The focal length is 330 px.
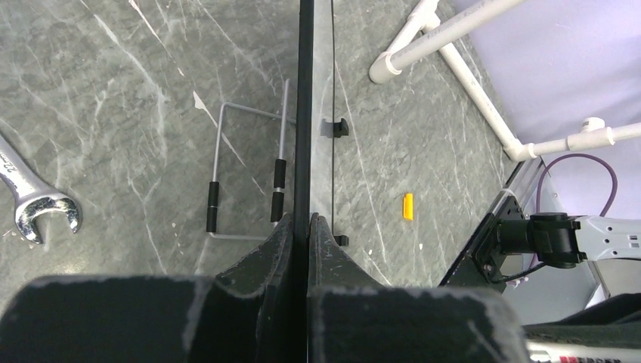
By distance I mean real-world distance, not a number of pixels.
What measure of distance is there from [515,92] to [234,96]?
0.67 meters

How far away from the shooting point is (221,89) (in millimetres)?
379

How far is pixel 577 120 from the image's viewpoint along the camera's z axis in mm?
698

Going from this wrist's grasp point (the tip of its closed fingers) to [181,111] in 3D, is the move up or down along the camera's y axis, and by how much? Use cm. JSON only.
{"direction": "up", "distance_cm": 9.5}

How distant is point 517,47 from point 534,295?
20.98 inches

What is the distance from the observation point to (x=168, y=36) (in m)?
0.35

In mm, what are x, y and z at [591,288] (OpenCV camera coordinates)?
(714, 275, 847)

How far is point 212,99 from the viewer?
37.1 cm

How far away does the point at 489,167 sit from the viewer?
0.67 metres

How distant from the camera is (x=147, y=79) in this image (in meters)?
0.34

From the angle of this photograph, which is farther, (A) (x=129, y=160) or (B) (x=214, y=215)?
(B) (x=214, y=215)

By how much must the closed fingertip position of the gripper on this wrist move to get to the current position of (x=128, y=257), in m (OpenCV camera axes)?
(-0.174, 0.052, 0.156)

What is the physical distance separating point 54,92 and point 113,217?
4.88 inches

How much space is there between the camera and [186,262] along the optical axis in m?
0.33

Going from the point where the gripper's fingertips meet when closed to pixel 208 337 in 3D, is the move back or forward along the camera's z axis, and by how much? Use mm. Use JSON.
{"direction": "back", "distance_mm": 110}

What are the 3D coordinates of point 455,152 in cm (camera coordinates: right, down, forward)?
(25.4, -5.8, 60.9)

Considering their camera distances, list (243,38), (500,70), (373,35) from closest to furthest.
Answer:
(243,38) < (373,35) < (500,70)

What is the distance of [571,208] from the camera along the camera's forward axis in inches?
32.01

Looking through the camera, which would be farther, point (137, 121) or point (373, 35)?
point (373, 35)

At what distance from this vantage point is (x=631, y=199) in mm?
717

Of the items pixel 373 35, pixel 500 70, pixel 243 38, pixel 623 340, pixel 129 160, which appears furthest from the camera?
pixel 500 70

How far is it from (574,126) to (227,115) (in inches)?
29.39

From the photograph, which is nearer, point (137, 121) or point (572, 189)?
point (137, 121)

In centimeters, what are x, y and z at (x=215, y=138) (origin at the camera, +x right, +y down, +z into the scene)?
(-11.8, -5.1, 36.7)

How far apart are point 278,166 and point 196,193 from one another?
0.333 ft

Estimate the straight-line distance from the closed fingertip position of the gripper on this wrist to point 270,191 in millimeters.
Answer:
252

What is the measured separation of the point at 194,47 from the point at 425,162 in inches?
15.47
